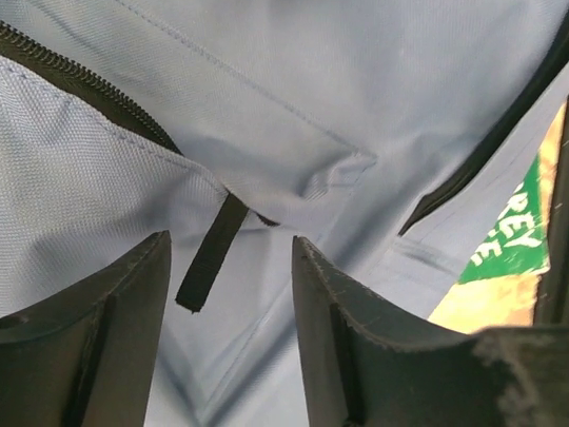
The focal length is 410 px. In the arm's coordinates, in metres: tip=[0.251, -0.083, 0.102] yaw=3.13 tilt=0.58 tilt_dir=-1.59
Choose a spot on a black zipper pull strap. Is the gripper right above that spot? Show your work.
Black zipper pull strap: pixel (202, 271)
Going straight down, the gripper lands at: (230, 243)
Gap right in the image: about -0.010 m
Gap up in the image: about -0.005 m
Image right, in the arm's axes = (cos(yaw), sin(yaw)) = (cos(3.13), sin(3.13)) = (-1.000, 0.012)
Image up, in the arm's axes = (-sin(yaw), cos(yaw)) = (-0.012, -1.000)
Move = gap right * image right + gap up * image up = -0.010 * (-1.000, 0.012) + (-0.005) * (-0.012, -1.000) = (0.010, 0.005) m
Goal = tip + move = (0.251, -0.083) + (0.010, 0.005) = (0.261, -0.078) m
Length of the move = sqrt(0.010^2 + 0.005^2) = 0.011 m
Lined up (within 0.02 m)? 0.011 < 0.02, so yes
